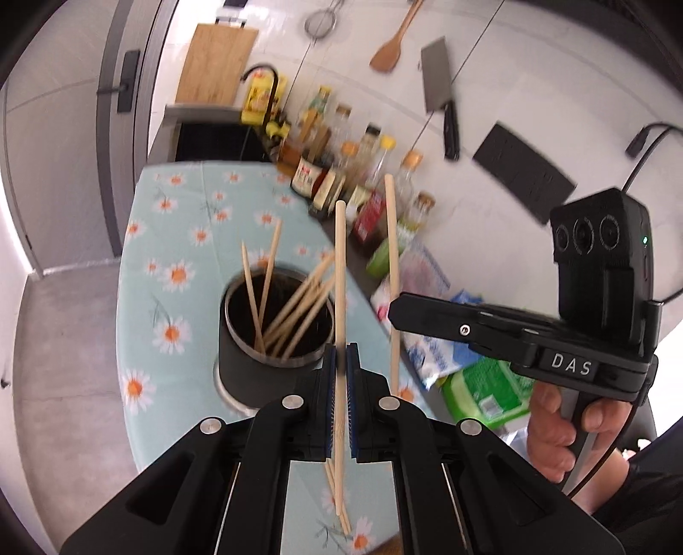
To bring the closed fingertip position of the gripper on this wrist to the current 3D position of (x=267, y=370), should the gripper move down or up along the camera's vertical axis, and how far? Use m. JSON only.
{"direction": "down", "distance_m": 0.032}

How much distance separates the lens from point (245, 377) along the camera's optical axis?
21.6 centimetres

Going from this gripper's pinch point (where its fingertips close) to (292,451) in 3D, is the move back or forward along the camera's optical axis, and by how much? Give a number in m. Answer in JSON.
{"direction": "back", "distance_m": 0.065}

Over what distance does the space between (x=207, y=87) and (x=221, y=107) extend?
0.12 metres

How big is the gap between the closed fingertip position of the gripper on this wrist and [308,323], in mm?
135

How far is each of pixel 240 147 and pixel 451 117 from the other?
2.990 ft

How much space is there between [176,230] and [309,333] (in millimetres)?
356

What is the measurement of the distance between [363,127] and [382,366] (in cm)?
57.4

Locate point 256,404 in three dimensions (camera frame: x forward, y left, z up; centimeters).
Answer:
(27.4, 10.1, -13.9)

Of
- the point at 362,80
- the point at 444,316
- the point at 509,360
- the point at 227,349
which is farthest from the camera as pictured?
the point at 362,80

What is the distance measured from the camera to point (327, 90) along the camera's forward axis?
24.79 inches

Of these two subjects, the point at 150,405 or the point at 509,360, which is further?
the point at 150,405

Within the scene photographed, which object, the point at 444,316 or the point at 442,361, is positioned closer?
the point at 444,316

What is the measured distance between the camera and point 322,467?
0.915 feet

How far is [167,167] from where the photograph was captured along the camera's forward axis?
0.52m

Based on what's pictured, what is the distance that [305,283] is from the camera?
10.05 inches

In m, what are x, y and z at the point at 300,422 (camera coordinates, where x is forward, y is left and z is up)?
(0.073, 0.013, -0.042)

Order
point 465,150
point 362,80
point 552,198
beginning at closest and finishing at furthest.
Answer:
point 552,198 → point 465,150 → point 362,80

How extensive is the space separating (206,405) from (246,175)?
57.2 centimetres

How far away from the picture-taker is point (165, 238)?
0.40 m

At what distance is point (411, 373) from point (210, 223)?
47.5 cm

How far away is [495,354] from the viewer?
10.2 cm

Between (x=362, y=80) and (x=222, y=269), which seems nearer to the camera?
(x=222, y=269)

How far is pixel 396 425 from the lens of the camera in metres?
0.07

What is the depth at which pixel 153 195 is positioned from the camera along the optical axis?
1.473 ft

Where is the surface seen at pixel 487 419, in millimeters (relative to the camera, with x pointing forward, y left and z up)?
(358, -246, -227)

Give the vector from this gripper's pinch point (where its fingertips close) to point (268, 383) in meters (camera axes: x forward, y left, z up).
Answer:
(0.087, 0.066, -0.052)
